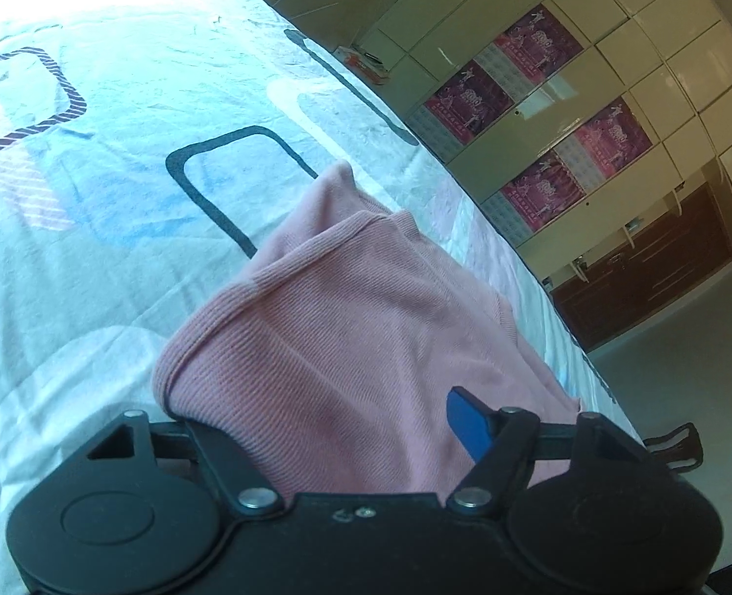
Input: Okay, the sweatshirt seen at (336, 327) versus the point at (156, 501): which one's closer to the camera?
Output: point at (156, 501)
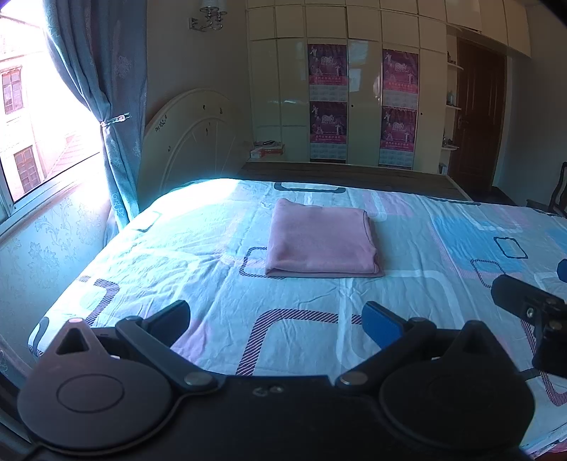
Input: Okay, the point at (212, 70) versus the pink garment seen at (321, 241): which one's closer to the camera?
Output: pink garment seen at (321, 241)
